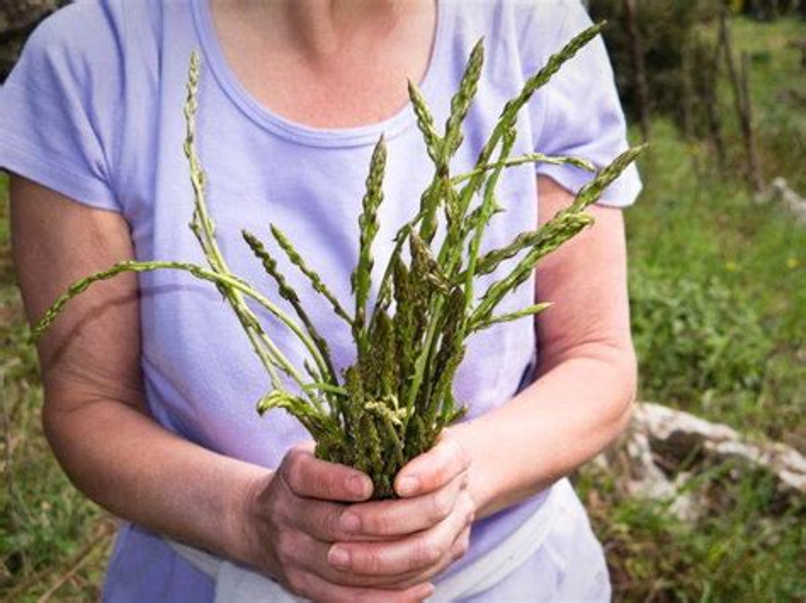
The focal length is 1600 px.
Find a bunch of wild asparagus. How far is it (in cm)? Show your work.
Position in the image: (405, 291)
Opposite edges: (262, 413), (599, 26)
Size in pixels = sqrt((599 - 262)**2 + (413 - 26)**2) = 513 px
Physical size ~ 30.0 cm
Distance = focal length * physical size / size in pixels = 1600 * 30.0 / 513 = 93.6 cm
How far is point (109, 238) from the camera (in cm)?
111.9
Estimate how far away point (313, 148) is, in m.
1.140
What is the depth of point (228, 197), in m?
1.131
